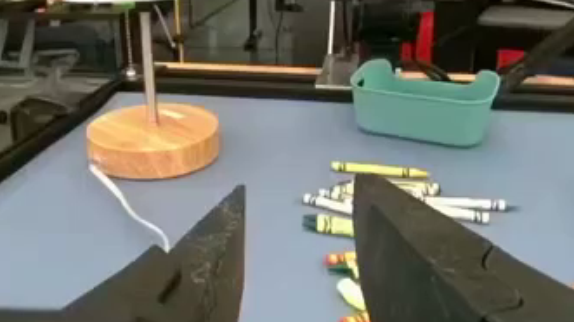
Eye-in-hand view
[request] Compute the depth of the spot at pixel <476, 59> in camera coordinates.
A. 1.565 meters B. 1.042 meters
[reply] B
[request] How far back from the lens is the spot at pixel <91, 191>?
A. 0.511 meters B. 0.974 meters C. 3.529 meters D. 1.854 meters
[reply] A
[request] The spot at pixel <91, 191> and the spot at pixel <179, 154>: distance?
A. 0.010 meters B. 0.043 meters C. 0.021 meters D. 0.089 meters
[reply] D
